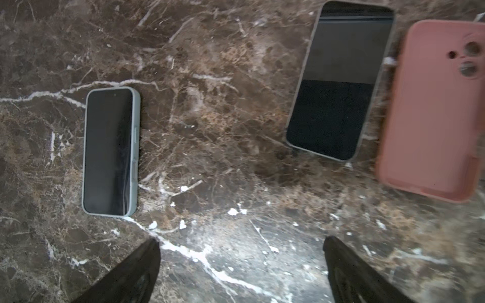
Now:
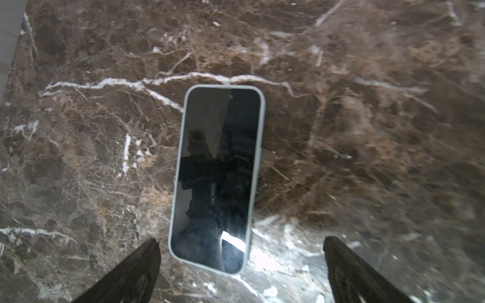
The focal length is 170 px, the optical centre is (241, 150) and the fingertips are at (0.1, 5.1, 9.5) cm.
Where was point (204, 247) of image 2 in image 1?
[105, 201]
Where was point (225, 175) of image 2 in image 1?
[120, 151]
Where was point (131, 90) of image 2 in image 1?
[53, 99]
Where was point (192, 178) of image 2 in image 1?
[94, 155]
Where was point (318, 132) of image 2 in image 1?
[174, 112]
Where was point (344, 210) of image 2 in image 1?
[192, 161]
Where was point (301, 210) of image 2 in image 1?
[167, 166]
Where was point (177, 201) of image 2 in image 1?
[85, 173]
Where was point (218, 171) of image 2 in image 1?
[111, 147]
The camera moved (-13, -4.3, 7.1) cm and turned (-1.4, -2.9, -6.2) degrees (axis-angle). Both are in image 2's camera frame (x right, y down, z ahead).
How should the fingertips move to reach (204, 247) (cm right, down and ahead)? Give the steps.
Match in image 1: (105, 201)
Lens distortion: small
With the camera's turn undone = (105, 201) rotated by (1.4, 2.9, 6.2) degrees = (115, 181)
Shift in x = 115 − 204 = -89 px
Pixels from centre = 115 − 241 = -126 px
Depth = (focal length × move right − pixels from centre × move ahead) ÷ shift = (170 × (-13) − (-126) × 7.1) ÷ (-89) = (-2210 − (-894.6)) ÷ (-89) = -1315.4 ÷ (-89) = 14.8 cm
Right of the camera ≈ -3.3 cm
Down from the camera ≈ 7.9 cm
Offset = (right, down, depth) − fingertips = (-3.3, 7.9, 14.8) − (0.1, 5.1, 9.5) = (-3.4, 2.8, 5.3) cm
Between the fingers? no
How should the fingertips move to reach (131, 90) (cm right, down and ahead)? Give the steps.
Match in image 1: (53, 99)
Lens distortion: small
With the camera's turn undone = (53, 99) rotated by (1.4, 2.9, 6.2) degrees = (76, 78)
Shift in x = 76 − 131 = -55 px
Pixels from centre = 76 − 241 = -165 px
Depth = (focal length × move right − pixels from centre × move ahead) ÷ shift = (170 × (-13) − (-165) × 7.1) ÷ (-55) = (-2210 − (-1171.5)) ÷ (-55) = -1038.5 ÷ (-55) = 18.9 cm
Right of the camera ≈ -12.3 cm
Down from the camera ≈ -6.3 cm
Offset = (right, down, depth) − fingertips = (-12.3, -6.3, 18.9) − (0.1, 5.1, 9.5) = (-12.4, -11.4, 9.4) cm
Between the fingers? no
